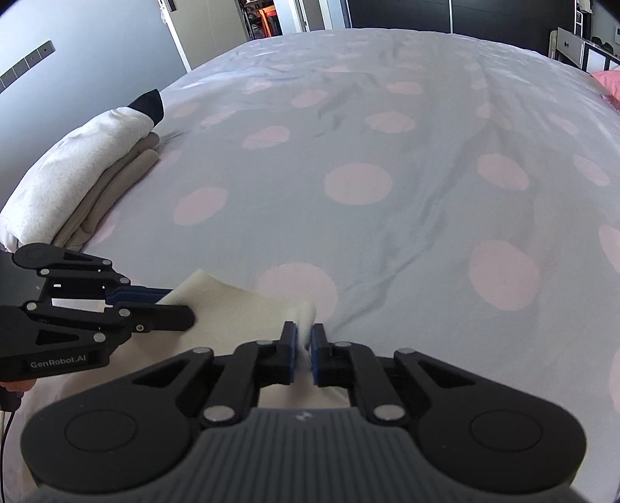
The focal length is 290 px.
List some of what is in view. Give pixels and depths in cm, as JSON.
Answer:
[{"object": "bed", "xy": [387, 193], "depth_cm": 28.3}]

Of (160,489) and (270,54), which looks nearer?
(160,489)

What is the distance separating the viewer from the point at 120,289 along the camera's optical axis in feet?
0.561

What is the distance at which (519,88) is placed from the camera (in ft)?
1.341

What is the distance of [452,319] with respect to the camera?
0.195m

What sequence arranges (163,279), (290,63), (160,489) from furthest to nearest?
(290,63) > (163,279) > (160,489)

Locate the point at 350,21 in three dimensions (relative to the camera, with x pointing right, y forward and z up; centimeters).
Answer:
(33.9, 157.3, 177.0)

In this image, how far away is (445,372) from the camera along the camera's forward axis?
0.242 ft

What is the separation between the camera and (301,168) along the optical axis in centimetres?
33.2

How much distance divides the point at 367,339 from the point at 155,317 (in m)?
0.147

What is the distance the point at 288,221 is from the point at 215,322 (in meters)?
0.138

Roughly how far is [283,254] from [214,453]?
22.1 centimetres

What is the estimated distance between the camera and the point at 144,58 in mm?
1292

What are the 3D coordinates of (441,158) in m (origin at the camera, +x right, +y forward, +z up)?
(0.162, 0.302, 0.121)

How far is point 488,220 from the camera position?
0.239 m

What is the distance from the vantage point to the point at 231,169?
362mm

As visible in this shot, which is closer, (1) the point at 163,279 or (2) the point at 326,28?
(1) the point at 163,279

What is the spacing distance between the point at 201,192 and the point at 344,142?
0.637 feet
